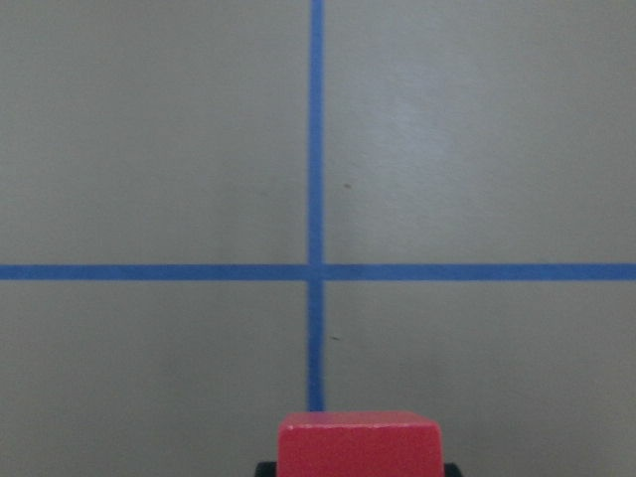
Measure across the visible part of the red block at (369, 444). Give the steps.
Real span ≈ 5.0 cm
Edges: (278, 444), (440, 444)
Span in pixels = 440 − 278 = 162 px
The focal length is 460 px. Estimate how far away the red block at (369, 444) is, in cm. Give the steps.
Depth = focal length × real span / span in pixels = 460 × 5.0 / 162 = 14.2 cm
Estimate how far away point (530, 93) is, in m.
0.31
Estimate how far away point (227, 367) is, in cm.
26.1
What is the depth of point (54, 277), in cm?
29.0
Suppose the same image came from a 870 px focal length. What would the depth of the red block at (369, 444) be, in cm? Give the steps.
Depth = focal length × real span / span in pixels = 870 × 5.0 / 162 = 26.9 cm
